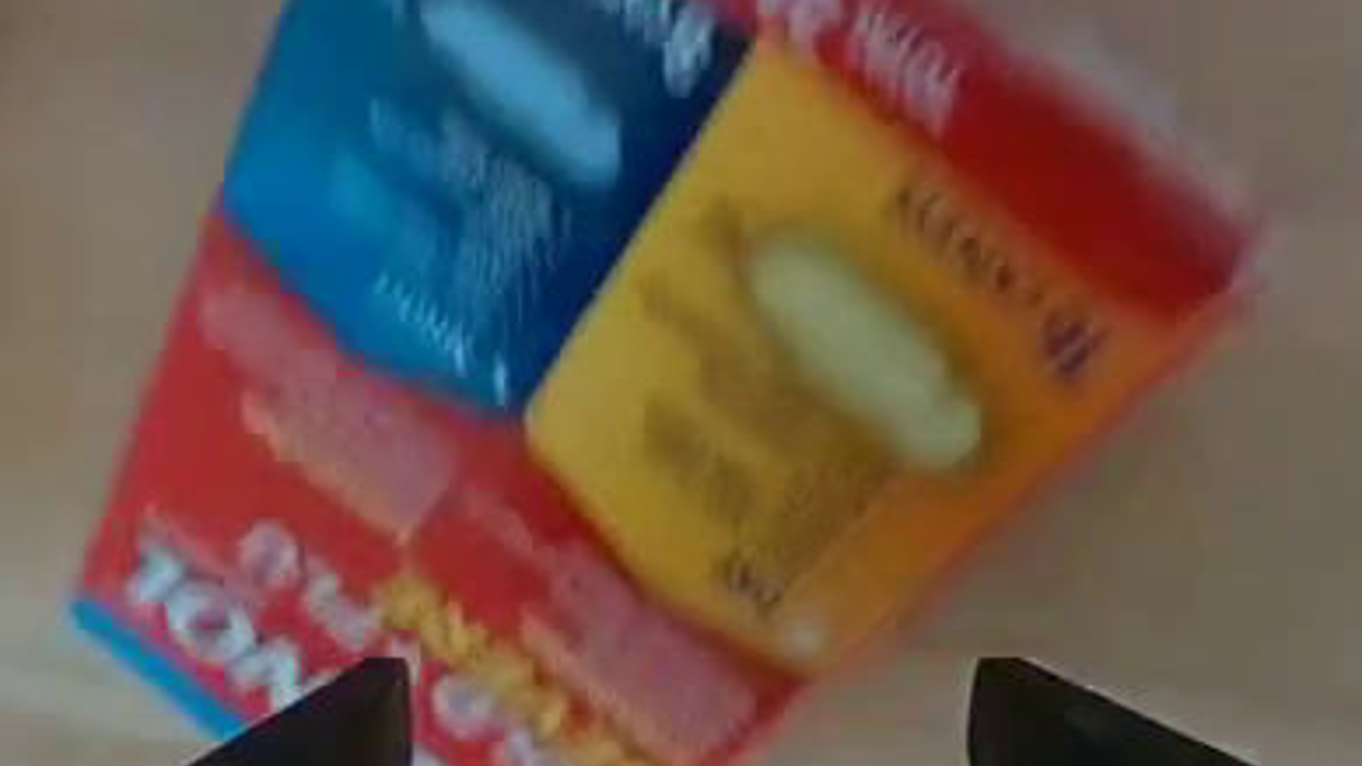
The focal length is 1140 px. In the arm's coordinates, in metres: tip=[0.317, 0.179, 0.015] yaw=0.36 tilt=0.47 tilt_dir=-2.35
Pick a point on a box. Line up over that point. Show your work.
Box: pixel (652, 428)
Going straight down, the gripper lands at: (745, 692)
Offset right in the image ~ -0.010 m
Offset up in the image ~ 0.026 m
Image right, in the arm's axes = (cos(yaw), sin(yaw)) = (cos(0.36), sin(0.36)) = (0.936, 0.352)
Image up, in the arm's axes = (-sin(yaw), cos(yaw)) = (-0.352, 0.936)
Move = offset right * image right + offset up * image up = -0.010 * (0.936, 0.352) + 0.026 * (-0.352, 0.936) = (-0.019, 0.021) m
Goal = tip + move = (0.317, 0.179) + (-0.019, 0.021) = (0.298, 0.200) m
Distance to move = sqrt((-0.019)**2 + 0.021**2) = 0.028 m
Already lined up (within 0.02 m)? 0.028 >= 0.02, so no
